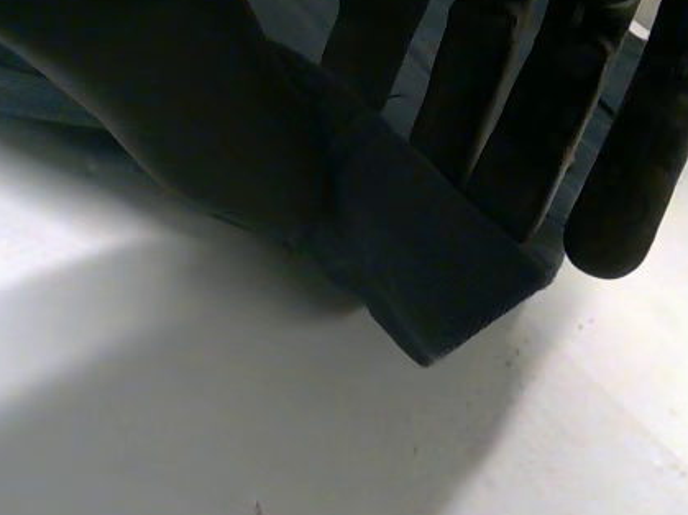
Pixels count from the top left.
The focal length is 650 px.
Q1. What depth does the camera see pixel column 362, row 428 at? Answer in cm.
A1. 13.3

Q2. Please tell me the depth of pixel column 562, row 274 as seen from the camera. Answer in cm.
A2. 20.5

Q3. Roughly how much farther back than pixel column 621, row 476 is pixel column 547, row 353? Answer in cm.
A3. 2.3

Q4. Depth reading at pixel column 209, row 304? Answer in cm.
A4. 14.1

